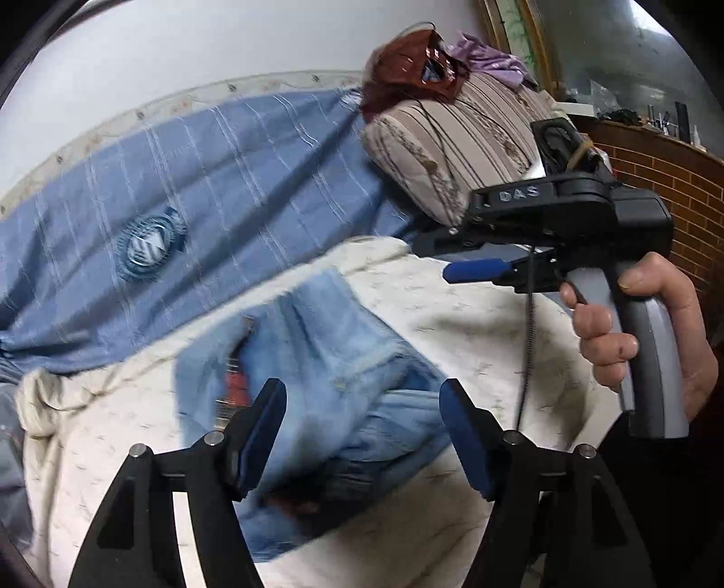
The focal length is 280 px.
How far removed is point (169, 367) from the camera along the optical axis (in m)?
0.32

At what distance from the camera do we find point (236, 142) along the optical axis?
45.8 centimetres

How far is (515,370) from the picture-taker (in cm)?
24.4

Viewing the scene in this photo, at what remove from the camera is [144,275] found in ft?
1.24

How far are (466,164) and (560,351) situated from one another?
41.4 centimetres

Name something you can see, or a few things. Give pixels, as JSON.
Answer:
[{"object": "pants", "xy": [316, 388]}, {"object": "shelf", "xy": [653, 149]}]

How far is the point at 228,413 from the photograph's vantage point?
0.16 meters

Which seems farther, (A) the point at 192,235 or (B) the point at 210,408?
(A) the point at 192,235

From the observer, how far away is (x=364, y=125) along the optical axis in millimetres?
600

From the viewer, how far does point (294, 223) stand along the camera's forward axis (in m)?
0.52

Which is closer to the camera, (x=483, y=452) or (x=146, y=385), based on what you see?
(x=483, y=452)

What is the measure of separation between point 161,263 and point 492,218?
50.5cm

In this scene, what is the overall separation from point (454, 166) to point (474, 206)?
0.41m

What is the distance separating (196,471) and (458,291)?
36.2 cm

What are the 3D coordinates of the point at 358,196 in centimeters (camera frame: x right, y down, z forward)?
(-0.6, -25.2, 57.5)

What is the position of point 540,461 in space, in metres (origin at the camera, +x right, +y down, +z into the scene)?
(0.054, 0.045, 0.061)

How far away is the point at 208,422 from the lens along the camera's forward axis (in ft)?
0.55

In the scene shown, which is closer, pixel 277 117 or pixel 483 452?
pixel 483 452
